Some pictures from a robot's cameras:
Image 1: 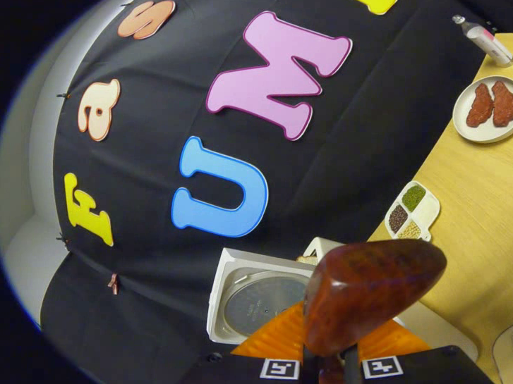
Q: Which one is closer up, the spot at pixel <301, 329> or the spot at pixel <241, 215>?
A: the spot at pixel <301, 329>
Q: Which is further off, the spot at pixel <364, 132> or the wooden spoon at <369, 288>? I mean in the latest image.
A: the spot at pixel <364, 132>
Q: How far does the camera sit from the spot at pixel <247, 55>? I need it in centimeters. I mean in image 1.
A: approximately 51.9 cm
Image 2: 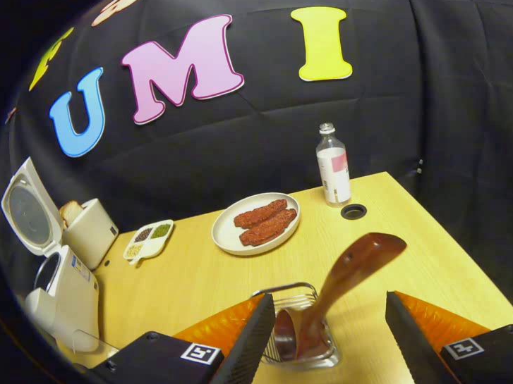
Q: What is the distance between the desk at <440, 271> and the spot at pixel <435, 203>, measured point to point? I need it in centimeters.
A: approximately 60.9 cm
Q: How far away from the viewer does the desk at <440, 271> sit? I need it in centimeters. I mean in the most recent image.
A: approximately 22.5 cm
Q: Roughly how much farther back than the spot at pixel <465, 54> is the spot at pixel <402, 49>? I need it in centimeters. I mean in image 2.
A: approximately 16.8 cm
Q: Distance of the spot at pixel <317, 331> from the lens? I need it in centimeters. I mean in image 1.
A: approximately 6.7 cm
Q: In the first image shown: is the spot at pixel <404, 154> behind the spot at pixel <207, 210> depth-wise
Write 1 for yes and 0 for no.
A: 0
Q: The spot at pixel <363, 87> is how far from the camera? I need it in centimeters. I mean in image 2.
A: approximately 57.7 cm
